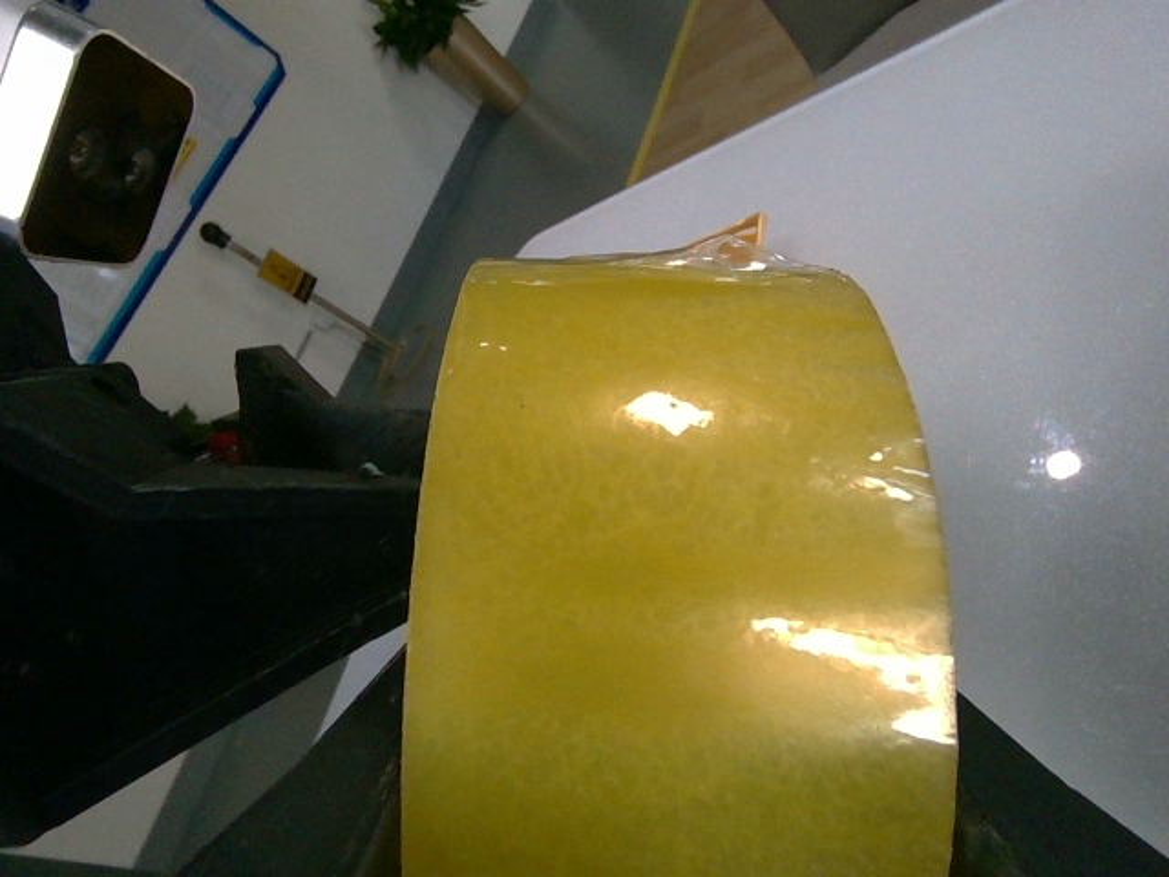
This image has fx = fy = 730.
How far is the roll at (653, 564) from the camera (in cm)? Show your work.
Physical size ≈ 4.7 cm
Edges: (415, 564), (945, 564)
Size in the image = 945 - 415 = 530 px
Distance from the camera = focal length * physical size / size in the image = 730 * 4.7 / 530 = 6.5 cm
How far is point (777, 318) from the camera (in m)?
0.076
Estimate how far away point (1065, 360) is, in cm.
38.2
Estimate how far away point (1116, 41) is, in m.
0.457
